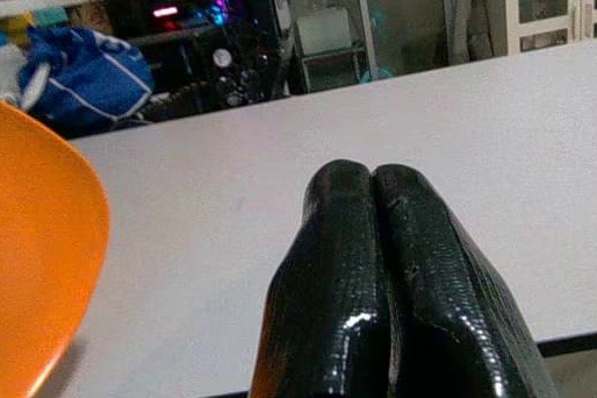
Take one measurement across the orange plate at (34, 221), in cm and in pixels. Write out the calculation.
Real size ≈ 17.7 cm
Opposite edges: (34, 121), (34, 392)
Size in pixels = 392 - 121 = 271 px
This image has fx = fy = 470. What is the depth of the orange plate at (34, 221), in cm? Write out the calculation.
Depth = focal length · real size / size in pixels = 470 · 17.7 / 271 = 30.7 cm
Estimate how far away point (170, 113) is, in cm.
112.8
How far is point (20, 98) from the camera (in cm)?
105.0
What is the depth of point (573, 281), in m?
0.312
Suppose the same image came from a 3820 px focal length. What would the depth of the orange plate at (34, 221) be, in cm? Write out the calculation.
Depth = focal length · real size / size in pixels = 3820 · 17.7 / 271 = 249.5 cm
